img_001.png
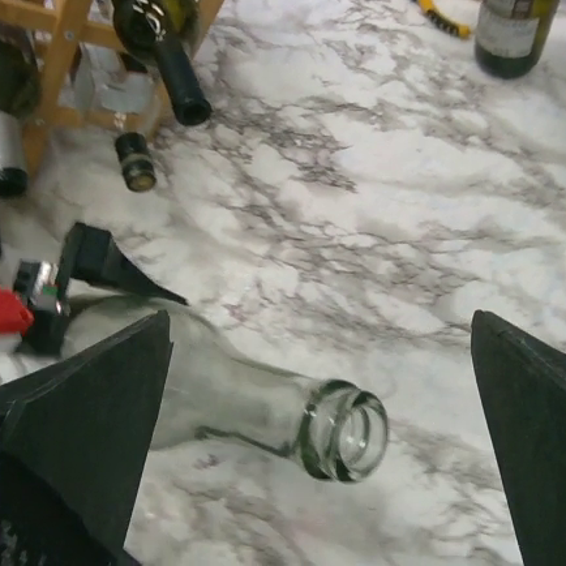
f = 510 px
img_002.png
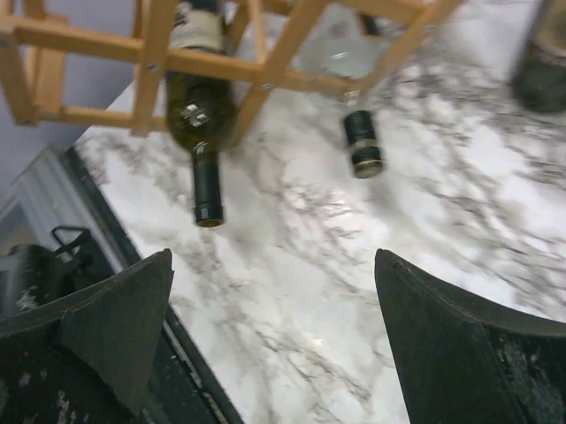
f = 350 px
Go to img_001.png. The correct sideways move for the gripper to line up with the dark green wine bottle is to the left.
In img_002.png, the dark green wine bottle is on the right.
